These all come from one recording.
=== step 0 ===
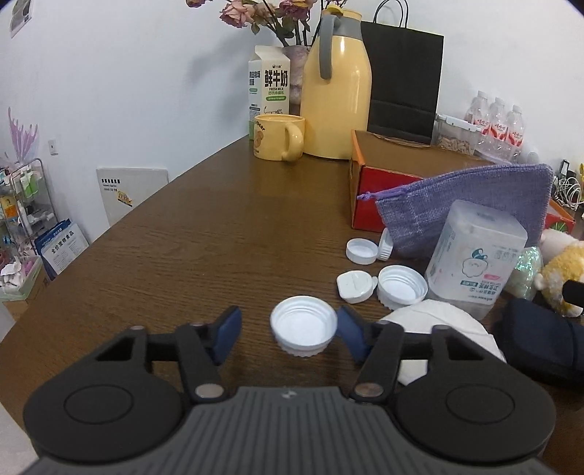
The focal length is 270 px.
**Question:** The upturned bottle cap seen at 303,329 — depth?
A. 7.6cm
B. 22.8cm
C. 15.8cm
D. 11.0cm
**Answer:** C

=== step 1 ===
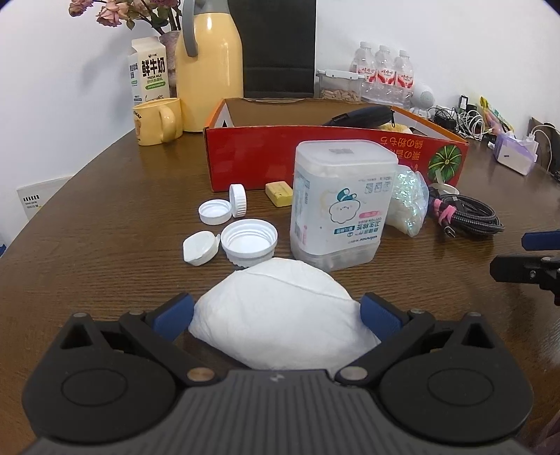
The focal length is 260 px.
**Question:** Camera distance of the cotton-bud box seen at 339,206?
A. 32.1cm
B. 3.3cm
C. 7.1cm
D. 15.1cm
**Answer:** D

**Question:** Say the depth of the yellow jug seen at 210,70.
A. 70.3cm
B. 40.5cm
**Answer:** B

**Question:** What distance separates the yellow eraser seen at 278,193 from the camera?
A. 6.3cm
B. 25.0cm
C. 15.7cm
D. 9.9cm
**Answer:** B

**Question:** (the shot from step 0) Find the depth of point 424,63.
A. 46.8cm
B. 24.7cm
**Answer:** A

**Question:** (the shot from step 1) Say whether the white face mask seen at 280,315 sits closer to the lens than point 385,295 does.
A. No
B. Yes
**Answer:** B

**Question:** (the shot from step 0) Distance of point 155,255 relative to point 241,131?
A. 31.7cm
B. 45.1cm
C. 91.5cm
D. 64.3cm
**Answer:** D

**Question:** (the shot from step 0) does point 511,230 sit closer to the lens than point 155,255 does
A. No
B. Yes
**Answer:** B

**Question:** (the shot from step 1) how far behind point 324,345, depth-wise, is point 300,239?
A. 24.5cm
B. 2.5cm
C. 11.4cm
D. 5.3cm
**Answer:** D

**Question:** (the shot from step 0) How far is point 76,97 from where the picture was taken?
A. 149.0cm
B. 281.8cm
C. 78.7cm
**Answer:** C

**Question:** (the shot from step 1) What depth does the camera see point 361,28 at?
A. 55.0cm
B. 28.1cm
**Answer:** A

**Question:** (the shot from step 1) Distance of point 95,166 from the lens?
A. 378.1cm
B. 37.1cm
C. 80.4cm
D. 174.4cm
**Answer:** B

